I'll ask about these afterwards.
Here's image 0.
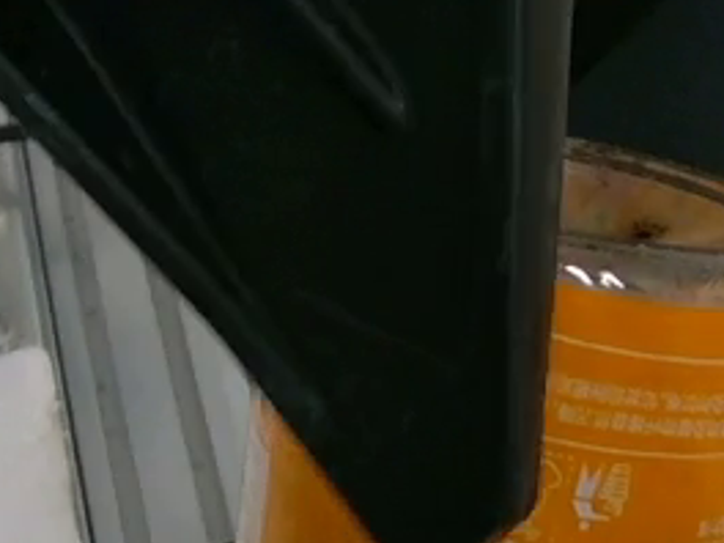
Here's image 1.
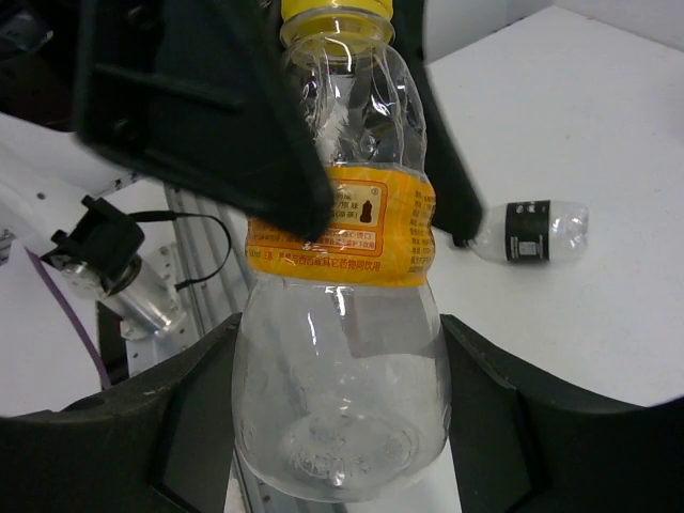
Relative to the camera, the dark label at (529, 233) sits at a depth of 41.9cm.
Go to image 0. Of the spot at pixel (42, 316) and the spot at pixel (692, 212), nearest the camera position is the spot at pixel (692, 212).
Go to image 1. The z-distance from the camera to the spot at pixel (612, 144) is 53.2cm.
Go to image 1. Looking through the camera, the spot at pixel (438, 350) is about 12.0cm away.
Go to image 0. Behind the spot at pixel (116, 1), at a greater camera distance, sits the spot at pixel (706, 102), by 9.0cm.
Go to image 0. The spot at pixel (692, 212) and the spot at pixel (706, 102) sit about 6.2cm from each other.
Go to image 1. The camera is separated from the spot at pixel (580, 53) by 66.9cm.
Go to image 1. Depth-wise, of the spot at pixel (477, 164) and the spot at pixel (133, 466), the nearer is the spot at pixel (133, 466).
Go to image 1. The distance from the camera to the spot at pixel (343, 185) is 10.0cm.
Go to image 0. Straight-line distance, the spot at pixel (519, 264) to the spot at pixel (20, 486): 34.8cm.
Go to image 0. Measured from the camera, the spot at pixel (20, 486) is 39.2cm away.
